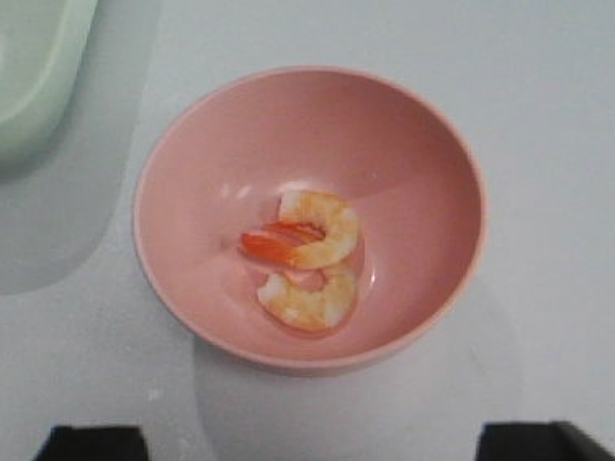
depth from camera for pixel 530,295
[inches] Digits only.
13.8
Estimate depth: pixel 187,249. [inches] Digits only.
13.1
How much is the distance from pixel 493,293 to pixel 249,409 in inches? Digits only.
4.6
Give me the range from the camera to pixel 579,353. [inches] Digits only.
13.2
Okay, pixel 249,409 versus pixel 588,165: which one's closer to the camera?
pixel 249,409
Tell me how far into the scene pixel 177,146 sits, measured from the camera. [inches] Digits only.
12.9
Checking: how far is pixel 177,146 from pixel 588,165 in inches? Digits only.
7.6
